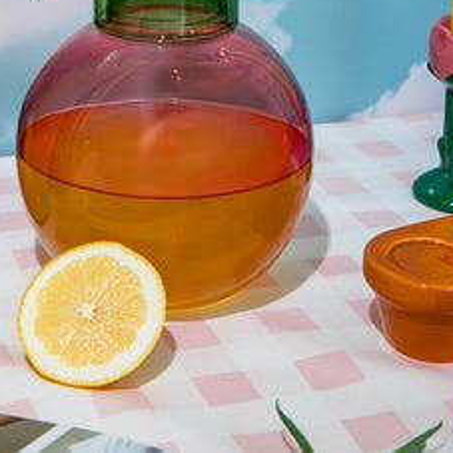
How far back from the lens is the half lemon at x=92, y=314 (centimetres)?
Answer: 80.1 centimetres.
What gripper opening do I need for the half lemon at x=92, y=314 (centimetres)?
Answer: 6.3 centimetres.
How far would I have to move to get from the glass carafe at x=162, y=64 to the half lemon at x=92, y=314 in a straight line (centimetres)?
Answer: 11.3 centimetres.
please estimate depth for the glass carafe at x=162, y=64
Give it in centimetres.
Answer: 84.4 centimetres.
